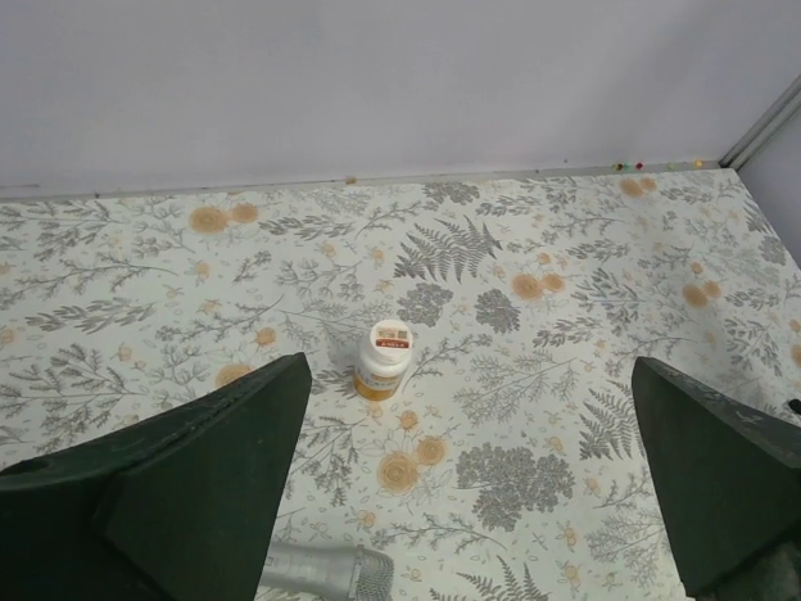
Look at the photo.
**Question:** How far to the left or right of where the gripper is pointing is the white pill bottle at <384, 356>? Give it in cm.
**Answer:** Laterally, the white pill bottle at <384, 356> lies away from the gripper tips by 8.0cm to the left.

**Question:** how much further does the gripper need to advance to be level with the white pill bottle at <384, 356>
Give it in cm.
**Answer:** In the gripper's forward direction, the gap from the tips to the white pill bottle at <384, 356> measures 19.6cm.

